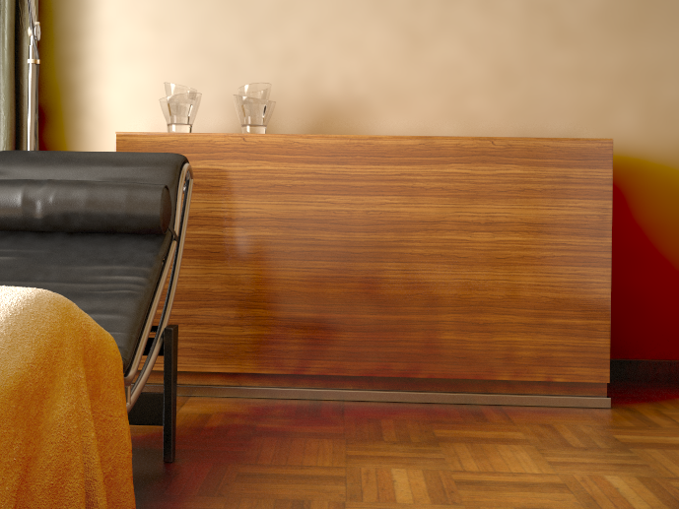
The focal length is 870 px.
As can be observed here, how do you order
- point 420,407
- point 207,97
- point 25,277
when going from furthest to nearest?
1. point 207,97
2. point 420,407
3. point 25,277

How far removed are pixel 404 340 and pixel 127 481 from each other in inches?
58.9

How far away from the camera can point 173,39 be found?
3.34 m

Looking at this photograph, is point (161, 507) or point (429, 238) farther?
point (429, 238)

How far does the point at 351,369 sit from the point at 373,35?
51.0 inches

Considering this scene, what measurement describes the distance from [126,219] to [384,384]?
3.90 feet

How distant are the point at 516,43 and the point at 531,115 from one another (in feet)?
0.93

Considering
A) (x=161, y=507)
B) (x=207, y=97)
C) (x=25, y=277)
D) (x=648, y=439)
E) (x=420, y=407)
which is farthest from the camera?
(x=207, y=97)

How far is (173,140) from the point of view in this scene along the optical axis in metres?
2.92

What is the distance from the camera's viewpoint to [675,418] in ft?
9.35

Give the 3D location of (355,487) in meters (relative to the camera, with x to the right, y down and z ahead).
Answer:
(0.04, 0.54, 2.05)

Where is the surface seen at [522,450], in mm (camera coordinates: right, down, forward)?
(494, 528, 2419)

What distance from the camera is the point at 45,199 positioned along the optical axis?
217 cm

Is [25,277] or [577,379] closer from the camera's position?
[25,277]

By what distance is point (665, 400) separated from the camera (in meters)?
3.13

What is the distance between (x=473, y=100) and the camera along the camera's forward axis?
335 centimetres

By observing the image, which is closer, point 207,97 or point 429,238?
point 429,238

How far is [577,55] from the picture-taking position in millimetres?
3341

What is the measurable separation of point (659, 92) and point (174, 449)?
2274 mm

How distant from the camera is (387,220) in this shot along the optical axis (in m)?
2.93

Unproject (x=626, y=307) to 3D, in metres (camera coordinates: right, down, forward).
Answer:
(1.09, 0.20, 3.39)

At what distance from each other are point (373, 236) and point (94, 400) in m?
1.58

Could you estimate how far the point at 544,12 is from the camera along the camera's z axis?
3333mm
